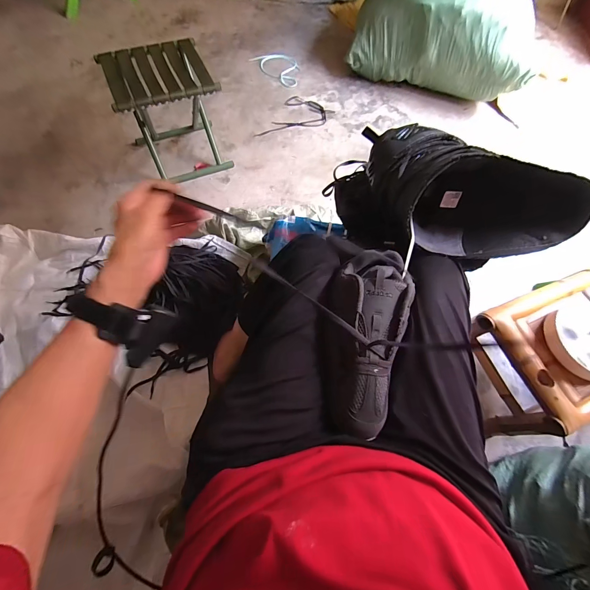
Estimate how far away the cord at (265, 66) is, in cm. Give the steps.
Endpoints: (252, 58), (296, 86)
True size: about 24.4 cm
Apparent size = sqrt((296 - 252)^2 + (86 - 58)^2) = 52 px
Focal length: about 290 px
Depth = focal length * true size / apparent size = 290 * 24.4 / 52 = 136.1 cm
